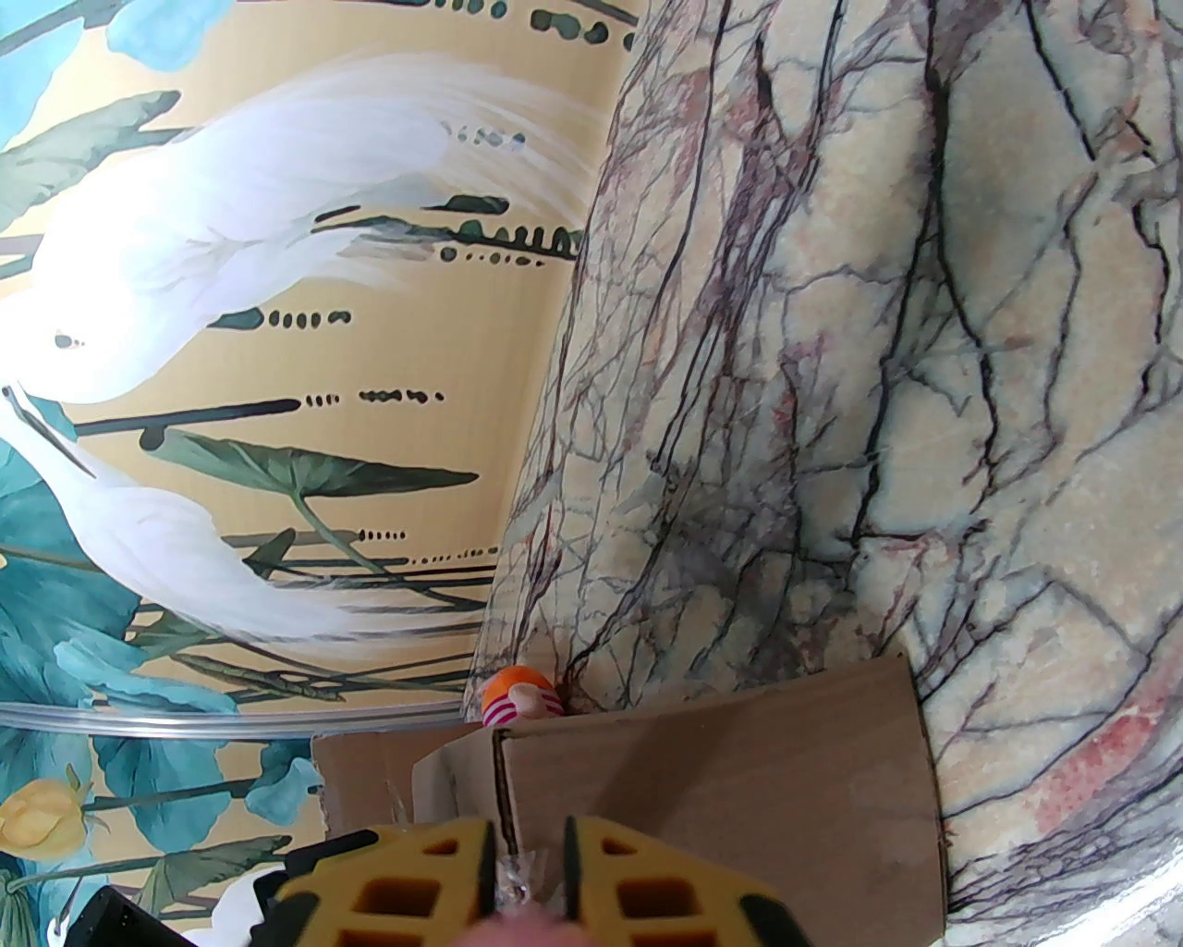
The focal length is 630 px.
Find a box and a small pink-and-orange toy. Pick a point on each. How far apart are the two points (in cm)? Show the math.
Box: at (802, 784), depth ≈ 16.5 cm
Small pink-and-orange toy: at (515, 692), depth ≈ 49.4 cm
Difference in the image plane ≈ 12.7 cm
Depth difference = 49.4 − 16.5 = 32.9 cm
Total distance = √(difference in the image plane² + depth difference²) = √(12.7² + 32.9²) = 35.3 cm
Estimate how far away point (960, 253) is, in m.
0.171
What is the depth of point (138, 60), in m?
0.300
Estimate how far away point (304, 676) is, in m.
0.852
